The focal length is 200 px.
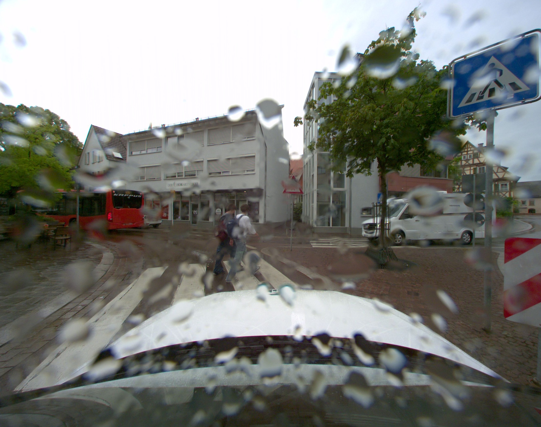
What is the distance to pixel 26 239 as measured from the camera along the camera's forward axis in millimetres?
9668

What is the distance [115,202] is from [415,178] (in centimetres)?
2189

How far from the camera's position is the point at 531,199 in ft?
238

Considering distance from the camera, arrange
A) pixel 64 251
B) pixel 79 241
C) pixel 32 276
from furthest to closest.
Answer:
pixel 79 241 → pixel 64 251 → pixel 32 276

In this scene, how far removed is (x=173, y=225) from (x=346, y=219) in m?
16.4

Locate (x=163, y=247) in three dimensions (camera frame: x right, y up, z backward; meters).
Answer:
(-4.90, -1.54, -8.93)

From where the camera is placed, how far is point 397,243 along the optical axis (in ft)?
32.8

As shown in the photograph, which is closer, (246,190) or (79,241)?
(79,241)

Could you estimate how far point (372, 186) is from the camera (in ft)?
51.6

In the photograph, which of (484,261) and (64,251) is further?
(64,251)

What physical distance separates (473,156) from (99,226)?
161ft

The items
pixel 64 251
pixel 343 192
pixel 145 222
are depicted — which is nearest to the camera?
pixel 64 251

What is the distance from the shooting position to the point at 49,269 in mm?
5147

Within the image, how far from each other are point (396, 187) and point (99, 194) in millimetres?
21202

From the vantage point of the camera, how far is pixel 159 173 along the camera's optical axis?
780 inches

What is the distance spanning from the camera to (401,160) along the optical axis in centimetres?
598

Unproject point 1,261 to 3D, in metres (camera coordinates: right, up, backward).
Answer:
(-7.86, -1.41, -5.83)

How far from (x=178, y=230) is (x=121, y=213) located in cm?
379

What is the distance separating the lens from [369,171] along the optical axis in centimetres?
812

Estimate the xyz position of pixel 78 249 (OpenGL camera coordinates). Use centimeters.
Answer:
(-778, -145, -805)

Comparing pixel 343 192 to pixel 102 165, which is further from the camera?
pixel 102 165

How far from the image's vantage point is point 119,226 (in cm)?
1327

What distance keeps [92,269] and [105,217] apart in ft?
32.2
